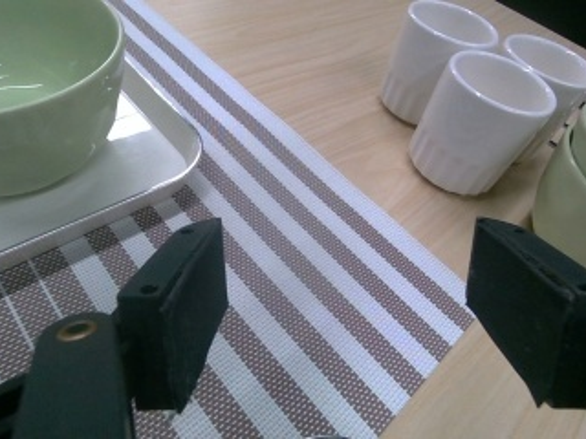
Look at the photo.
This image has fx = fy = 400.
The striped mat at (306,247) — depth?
Around 20.5 centimetres.
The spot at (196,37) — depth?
Around 31.7 centimetres.
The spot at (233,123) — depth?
Around 25.8 centimetres.
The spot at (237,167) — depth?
Around 23.4 centimetres.
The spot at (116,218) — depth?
Around 19.5 centimetres.
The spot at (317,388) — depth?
Around 16.2 centimetres.
